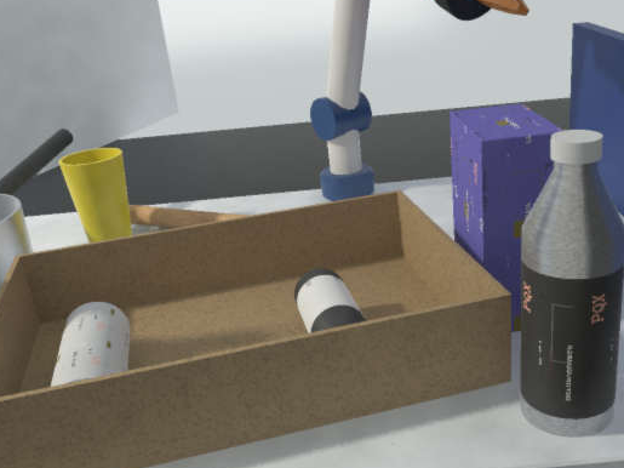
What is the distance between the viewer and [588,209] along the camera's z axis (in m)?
0.418

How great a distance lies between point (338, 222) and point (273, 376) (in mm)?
277

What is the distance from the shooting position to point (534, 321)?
1.490 ft

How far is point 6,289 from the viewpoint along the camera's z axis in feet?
2.050

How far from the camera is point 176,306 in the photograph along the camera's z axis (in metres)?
0.717

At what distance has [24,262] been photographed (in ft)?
2.269

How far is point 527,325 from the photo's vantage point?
463 mm

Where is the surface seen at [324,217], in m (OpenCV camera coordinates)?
(0.013, -0.017, 0.736)

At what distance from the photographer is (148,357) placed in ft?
2.070

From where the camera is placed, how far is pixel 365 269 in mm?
745

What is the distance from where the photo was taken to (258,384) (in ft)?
1.615

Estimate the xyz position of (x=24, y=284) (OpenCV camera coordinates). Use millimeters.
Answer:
(-267, 47, 687)

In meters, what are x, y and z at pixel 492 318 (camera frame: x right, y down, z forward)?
(0.132, 0.061, 0.512)

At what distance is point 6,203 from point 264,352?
1.514ft
